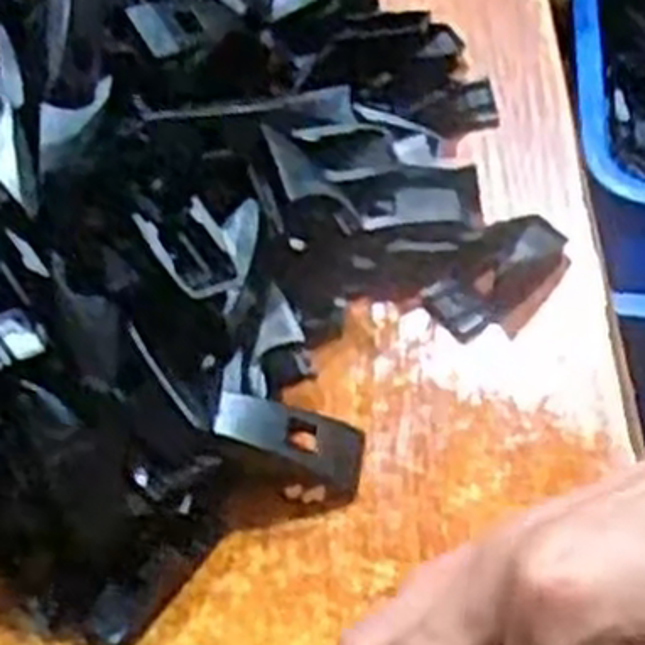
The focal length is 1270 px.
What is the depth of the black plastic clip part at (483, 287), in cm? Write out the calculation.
Opposite edges: (445, 330), (552, 224)
True span ≈ 4.2 cm
Span in pixels = √((552 - 445)² + (330 - 224)²) = 151 px
Distance = focal length · true span / span in pixels = 1270 · 4.2 / 151 = 35.3 cm
